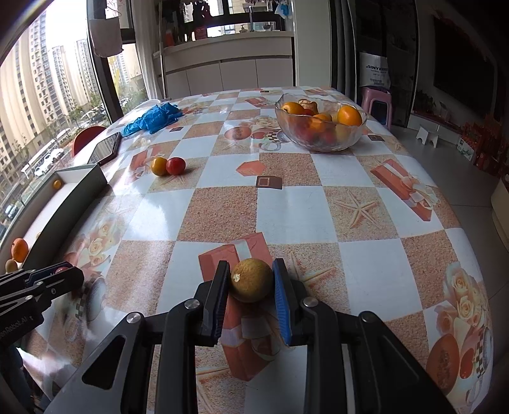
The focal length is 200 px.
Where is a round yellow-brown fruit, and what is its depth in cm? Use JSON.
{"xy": [251, 280], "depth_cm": 10.3}
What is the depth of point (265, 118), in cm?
31.8
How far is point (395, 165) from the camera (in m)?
0.193
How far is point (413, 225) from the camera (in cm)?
13.5
